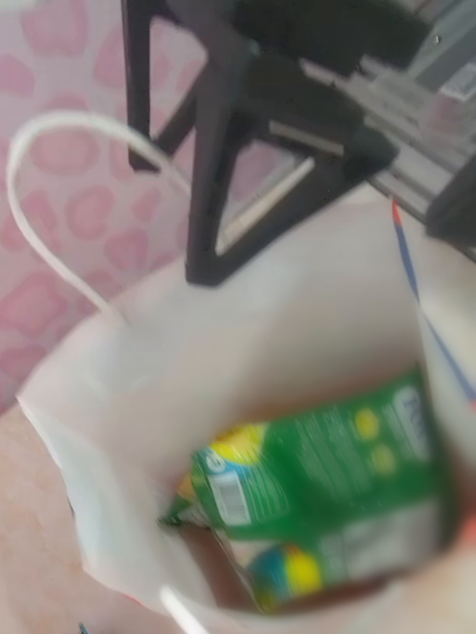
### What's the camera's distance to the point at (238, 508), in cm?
Its depth is about 32.7 cm.

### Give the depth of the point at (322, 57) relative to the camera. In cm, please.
Somewhere near 20.7 cm.

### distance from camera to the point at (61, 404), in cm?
It's roughly 29.9 cm from the lens.

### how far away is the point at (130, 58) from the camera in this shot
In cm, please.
Approximately 27.8 cm.

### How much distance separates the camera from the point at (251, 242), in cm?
It's roughly 23.5 cm from the lens.

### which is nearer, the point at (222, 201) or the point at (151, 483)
The point at (222, 201), I think.

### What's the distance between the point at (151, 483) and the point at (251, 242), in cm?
I get 20.7 cm.

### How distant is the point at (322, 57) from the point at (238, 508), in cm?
It comes to 23.1 cm.

